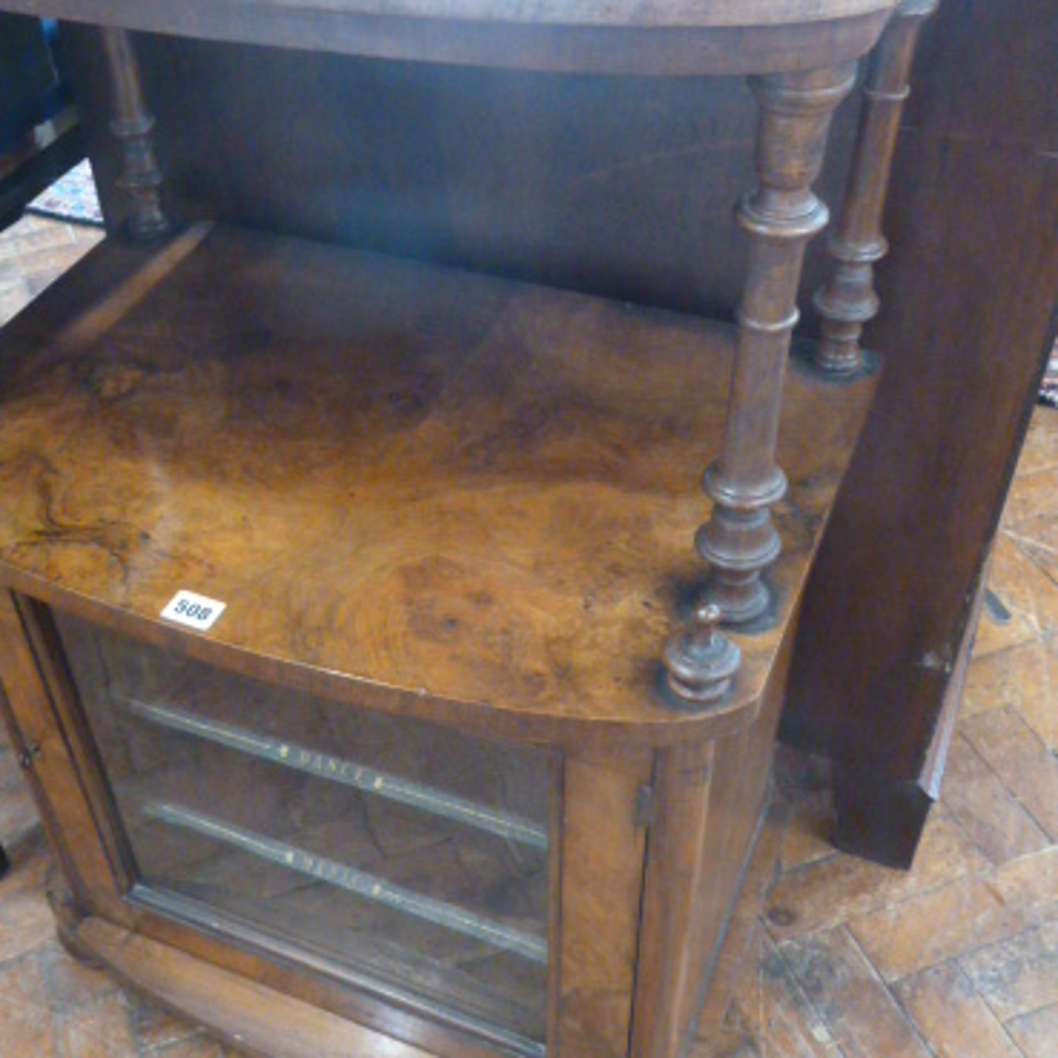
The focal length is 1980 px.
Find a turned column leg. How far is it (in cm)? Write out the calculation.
Location: (758, 371)
Opposite edges: (706, 698), (804, 73)
Span in pixels = √((804 - 706)² + (698 - 73)²) = 633 px
Real span ≈ 32.0 cm
Distance from the camera = focal length · real span / span in pixels = 1980 · 32.0 / 633 = 100.1 cm
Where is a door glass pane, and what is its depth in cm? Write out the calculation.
Location: (331, 830)
Opposite edges: (61, 629), (543, 950)
Span in pixels = √((543 - 61)² + (950 - 629)²) = 579 px
Real span ≈ 39.2 cm
Distance from the camera = focal length · real span / span in pixels = 1980 · 39.2 / 579 = 134.1 cm
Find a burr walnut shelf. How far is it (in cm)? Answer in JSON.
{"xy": [374, 411], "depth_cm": 124.9}
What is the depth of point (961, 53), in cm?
116.2
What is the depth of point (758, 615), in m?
1.092
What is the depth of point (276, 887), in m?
1.415
